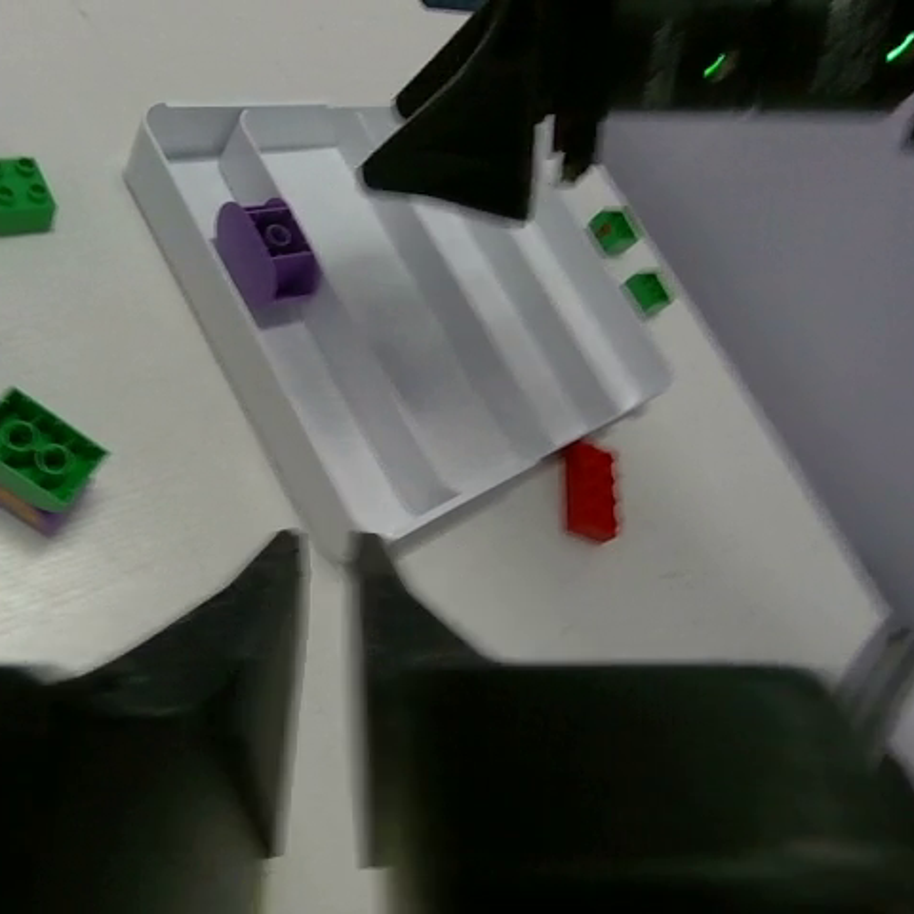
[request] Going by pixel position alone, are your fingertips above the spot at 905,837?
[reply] Yes
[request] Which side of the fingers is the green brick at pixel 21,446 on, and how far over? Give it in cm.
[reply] Left: 13.4 cm
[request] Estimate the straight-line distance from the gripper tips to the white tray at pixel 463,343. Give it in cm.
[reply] 36.6 cm
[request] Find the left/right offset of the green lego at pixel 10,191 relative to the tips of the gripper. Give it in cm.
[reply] Left: 16.4 cm
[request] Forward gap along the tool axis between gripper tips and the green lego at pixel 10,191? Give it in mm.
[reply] 250 mm
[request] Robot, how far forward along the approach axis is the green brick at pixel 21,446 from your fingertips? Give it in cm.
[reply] 12.0 cm
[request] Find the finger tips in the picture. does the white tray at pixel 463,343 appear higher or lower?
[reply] Higher
